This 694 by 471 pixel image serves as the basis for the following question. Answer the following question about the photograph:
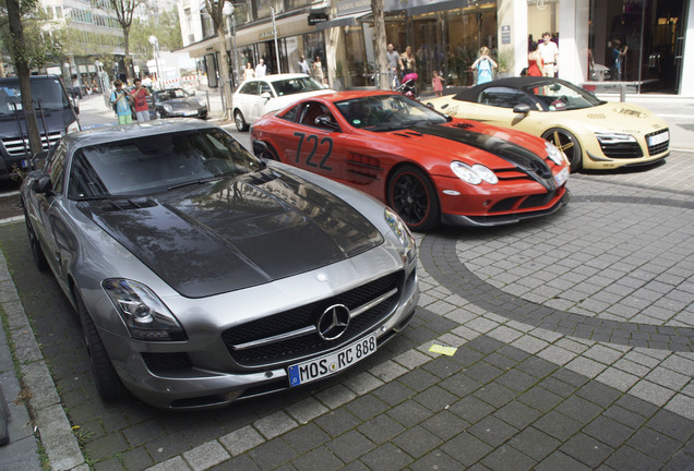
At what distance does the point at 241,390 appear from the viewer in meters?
3.03

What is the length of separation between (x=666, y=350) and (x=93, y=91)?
82.6 meters

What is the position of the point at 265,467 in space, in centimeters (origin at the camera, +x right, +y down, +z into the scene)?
(-41, 116, 286)

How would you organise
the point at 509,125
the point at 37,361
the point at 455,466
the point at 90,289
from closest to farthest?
the point at 455,466, the point at 90,289, the point at 37,361, the point at 509,125

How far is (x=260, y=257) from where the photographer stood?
3.30 metres

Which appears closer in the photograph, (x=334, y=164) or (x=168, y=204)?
(x=168, y=204)

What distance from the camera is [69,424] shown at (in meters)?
3.29

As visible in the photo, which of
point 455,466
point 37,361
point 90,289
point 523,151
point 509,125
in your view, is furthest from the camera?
point 509,125

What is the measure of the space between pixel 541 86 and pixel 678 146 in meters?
2.81

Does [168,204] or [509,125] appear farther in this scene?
[509,125]

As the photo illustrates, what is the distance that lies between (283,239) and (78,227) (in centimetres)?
148

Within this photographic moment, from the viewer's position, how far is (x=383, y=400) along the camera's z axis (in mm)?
3348

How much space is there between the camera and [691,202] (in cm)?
674

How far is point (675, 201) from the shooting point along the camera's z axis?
6840 millimetres

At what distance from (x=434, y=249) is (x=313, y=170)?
2.37 metres

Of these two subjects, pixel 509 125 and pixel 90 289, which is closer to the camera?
pixel 90 289

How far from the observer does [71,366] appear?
3996 mm

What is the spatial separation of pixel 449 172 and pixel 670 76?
1283cm

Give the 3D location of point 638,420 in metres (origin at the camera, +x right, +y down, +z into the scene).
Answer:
(1.55, 0.98, 3.03)

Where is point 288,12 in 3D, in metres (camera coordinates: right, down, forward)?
(-3.06, -11.70, 29.86)

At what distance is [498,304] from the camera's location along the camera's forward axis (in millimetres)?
4520

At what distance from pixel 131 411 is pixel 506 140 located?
5011mm

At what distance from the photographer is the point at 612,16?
54.4 ft
